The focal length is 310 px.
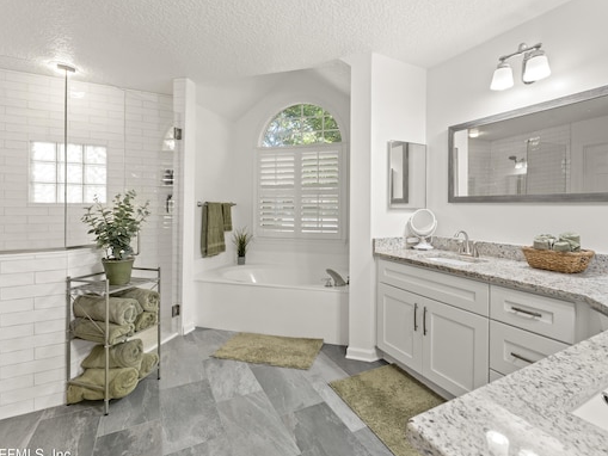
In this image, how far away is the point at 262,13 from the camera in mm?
1930

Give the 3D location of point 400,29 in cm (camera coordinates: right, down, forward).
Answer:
(66, -135, 203)

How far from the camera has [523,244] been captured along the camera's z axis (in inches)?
76.6

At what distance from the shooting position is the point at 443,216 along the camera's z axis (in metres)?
2.50

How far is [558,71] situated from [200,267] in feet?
11.2

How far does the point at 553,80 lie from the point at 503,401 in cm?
214

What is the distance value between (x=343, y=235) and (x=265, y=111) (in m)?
1.85

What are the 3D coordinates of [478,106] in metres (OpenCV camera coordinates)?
(1.32, -0.91, 2.22)

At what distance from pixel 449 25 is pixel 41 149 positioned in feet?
9.60

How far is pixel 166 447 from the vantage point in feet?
5.24

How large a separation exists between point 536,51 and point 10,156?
11.4 ft

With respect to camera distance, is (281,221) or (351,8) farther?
(281,221)

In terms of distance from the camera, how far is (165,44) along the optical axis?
235 cm

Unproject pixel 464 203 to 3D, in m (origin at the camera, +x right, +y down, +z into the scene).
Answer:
(1.26, -0.19, 2.33)

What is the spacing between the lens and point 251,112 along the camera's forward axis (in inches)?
156

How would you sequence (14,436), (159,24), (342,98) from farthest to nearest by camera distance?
(342,98), (159,24), (14,436)

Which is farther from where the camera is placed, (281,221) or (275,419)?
(281,221)

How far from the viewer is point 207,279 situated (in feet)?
10.2

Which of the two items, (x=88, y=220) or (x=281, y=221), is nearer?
(x=88, y=220)

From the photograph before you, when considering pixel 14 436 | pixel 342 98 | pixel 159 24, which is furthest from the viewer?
pixel 342 98

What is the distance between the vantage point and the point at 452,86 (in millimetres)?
2404

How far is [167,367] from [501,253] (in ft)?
8.42

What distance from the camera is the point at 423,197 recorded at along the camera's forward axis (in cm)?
261
